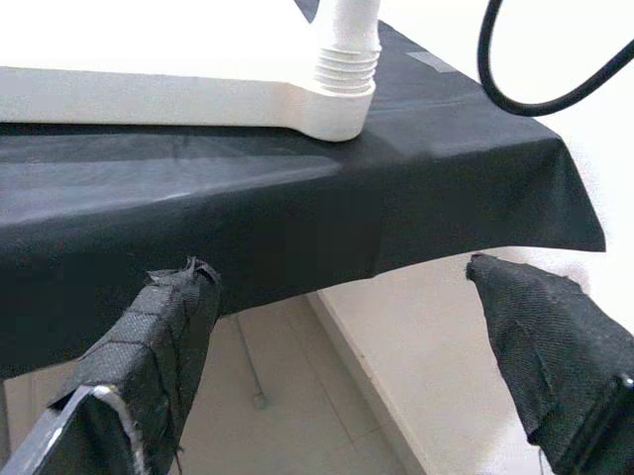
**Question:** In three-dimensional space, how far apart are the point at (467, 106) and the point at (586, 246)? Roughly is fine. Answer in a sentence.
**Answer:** The point at (467, 106) and the point at (586, 246) are 18cm apart.

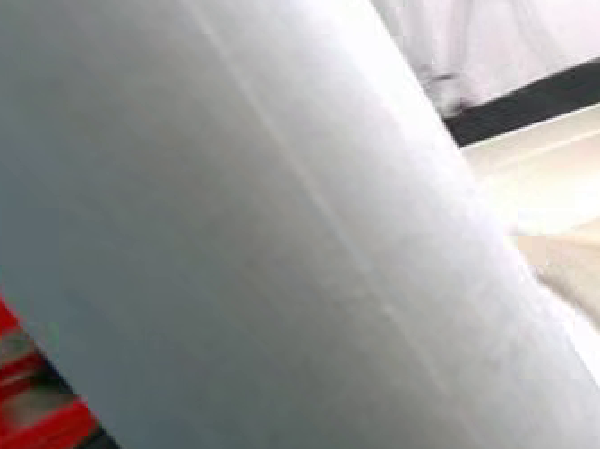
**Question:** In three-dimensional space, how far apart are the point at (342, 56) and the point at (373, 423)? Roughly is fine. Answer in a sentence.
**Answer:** The point at (342, 56) and the point at (373, 423) are 3cm apart.

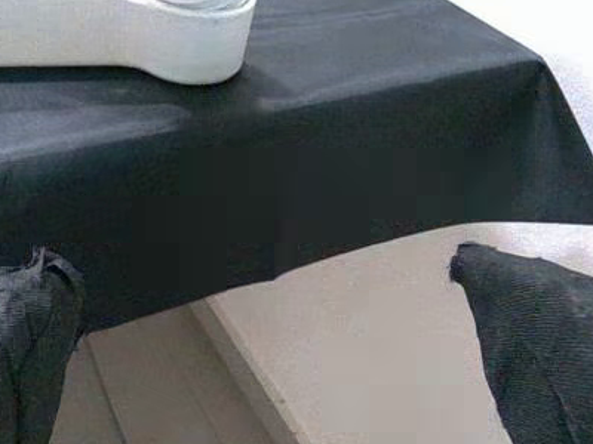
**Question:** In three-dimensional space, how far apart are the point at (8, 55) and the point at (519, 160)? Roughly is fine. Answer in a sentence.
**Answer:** The point at (8, 55) and the point at (519, 160) are 32cm apart.

